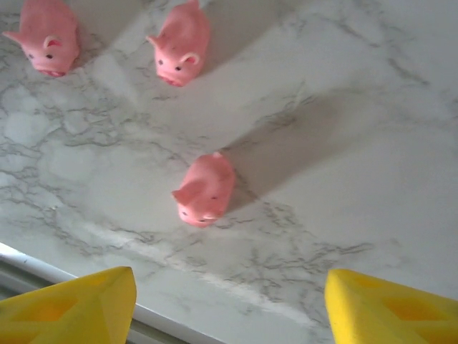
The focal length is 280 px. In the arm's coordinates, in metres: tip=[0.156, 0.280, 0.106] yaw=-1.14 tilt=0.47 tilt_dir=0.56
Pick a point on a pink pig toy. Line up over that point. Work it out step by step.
Pink pig toy: pixel (46, 39)
Going straight down, the gripper lands at: (240, 234)
Gap right in the picture ~ -0.116 m
Gap up in the picture ~ 0.121 m
Picture right, in the arm's axes = (cos(yaw), sin(yaw)) = (cos(-1.14), sin(-1.14)) = (0.418, -0.909)
Picture up, in the arm's axes = (-sin(yaw), cos(yaw)) = (0.909, 0.418)
Move = gap right * picture right + gap up * picture up = -0.116 * (0.418, -0.909) + 0.121 * (0.909, 0.418) = (0.062, 0.156) m
Goal = tip + move = (0.156, 0.280) + (0.062, 0.156) = (0.218, 0.436) m
Distance to move = sqrt(0.062**2 + 0.156**2) = 0.168 m
Lined up before the move (within 0.02 m)? 0.168 >= 0.02, so no
